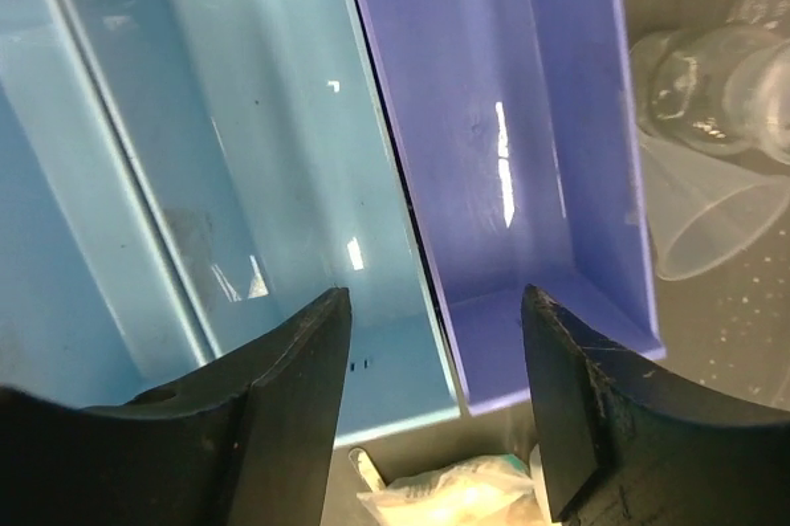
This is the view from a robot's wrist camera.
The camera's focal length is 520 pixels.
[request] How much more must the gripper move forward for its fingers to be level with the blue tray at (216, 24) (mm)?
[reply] 111 millimetres
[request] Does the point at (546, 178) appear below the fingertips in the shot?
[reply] no
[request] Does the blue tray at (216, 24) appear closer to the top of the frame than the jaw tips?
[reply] yes
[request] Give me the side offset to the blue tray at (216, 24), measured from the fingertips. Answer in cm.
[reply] left: 8.6 centimetres
